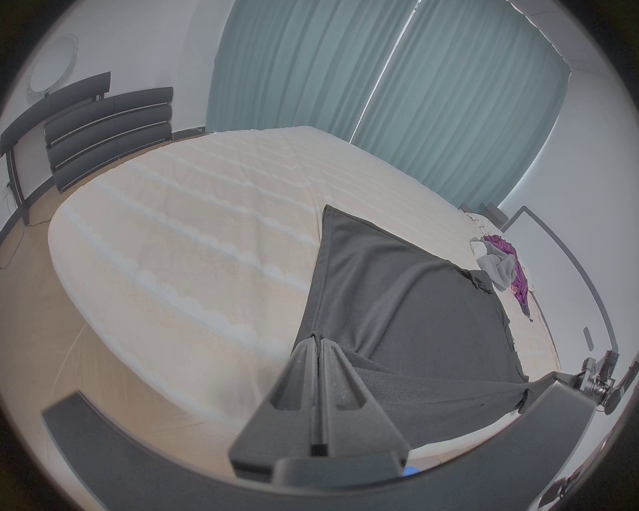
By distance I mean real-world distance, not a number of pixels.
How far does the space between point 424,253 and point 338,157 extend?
0.54 meters

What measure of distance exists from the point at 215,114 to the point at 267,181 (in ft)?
6.76

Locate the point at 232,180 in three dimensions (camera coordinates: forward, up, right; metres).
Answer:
(0.289, 0.142, -0.163)

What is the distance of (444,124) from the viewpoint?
3.346 ft

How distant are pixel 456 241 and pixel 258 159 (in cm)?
70.5

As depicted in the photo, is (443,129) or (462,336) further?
(443,129)

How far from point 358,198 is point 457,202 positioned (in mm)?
1700

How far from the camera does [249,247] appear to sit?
0.20m

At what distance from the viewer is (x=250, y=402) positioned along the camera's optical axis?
107 mm

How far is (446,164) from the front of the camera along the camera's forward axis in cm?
123.1

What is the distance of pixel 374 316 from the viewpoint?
0.646 ft

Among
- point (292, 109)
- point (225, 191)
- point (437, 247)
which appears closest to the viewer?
point (225, 191)

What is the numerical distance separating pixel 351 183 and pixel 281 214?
0.958 feet

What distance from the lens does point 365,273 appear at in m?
0.24

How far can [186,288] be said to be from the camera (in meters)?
0.14

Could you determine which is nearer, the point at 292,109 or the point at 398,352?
the point at 398,352

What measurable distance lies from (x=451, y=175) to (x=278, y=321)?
1883 millimetres

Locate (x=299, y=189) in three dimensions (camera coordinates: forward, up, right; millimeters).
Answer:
(342, 136, -41)

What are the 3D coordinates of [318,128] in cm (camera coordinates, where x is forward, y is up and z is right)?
(133.8, 114.0, -0.6)

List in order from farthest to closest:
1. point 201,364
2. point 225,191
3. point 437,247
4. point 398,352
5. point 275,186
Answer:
point 437,247 > point 275,186 > point 225,191 > point 398,352 > point 201,364

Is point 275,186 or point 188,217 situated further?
point 275,186

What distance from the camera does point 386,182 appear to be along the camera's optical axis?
65.7cm

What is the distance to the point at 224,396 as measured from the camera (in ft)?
0.34
